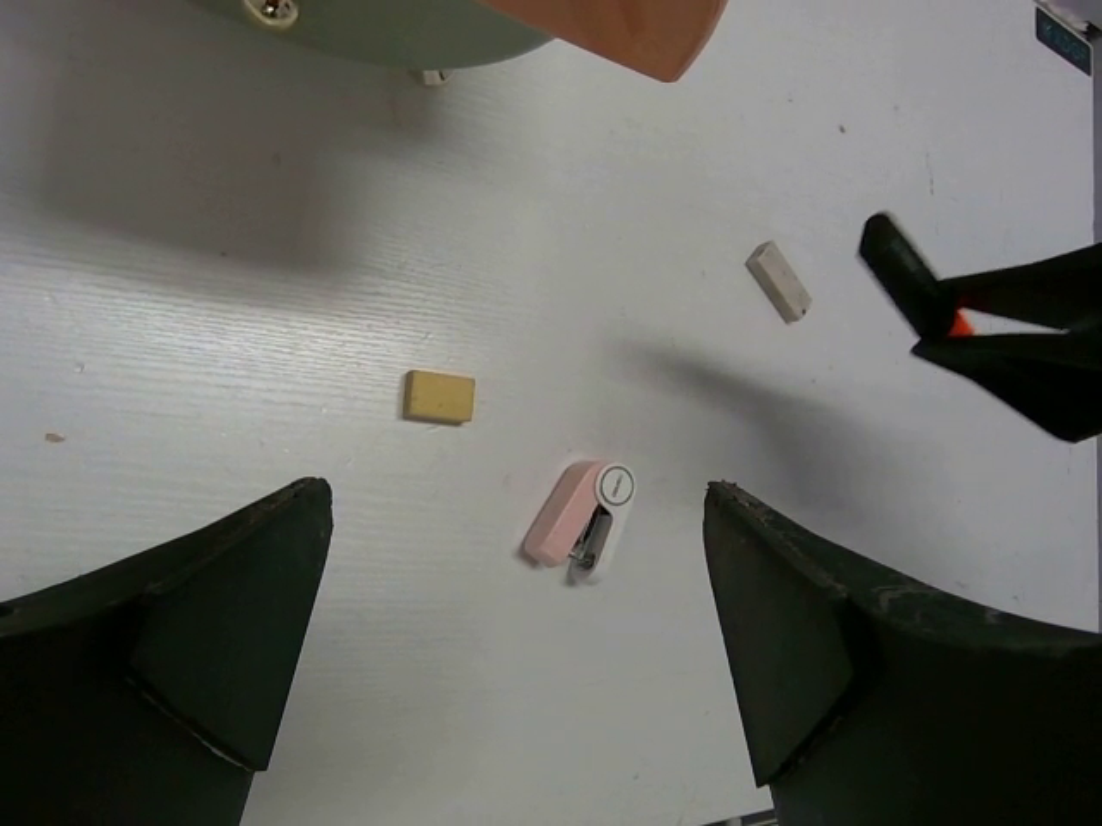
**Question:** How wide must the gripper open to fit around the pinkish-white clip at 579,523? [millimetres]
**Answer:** 42 millimetres

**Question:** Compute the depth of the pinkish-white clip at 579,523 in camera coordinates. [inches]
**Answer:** 13.8 inches

